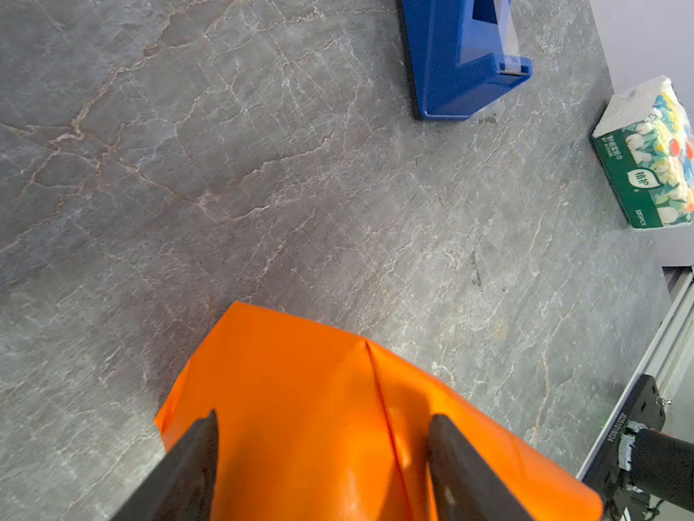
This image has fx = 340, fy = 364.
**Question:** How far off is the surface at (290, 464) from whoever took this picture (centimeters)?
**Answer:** I'd say 8.1 cm.

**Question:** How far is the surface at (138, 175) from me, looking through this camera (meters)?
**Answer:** Looks like 0.170 m.

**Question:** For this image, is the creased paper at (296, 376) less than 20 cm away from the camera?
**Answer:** Yes

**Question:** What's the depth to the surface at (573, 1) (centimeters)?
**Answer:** Depth: 42.4 cm.

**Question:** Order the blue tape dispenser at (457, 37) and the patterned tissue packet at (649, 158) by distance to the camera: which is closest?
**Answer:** The blue tape dispenser is closest.

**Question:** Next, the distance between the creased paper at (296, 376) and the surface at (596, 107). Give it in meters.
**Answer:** roughly 0.515 m

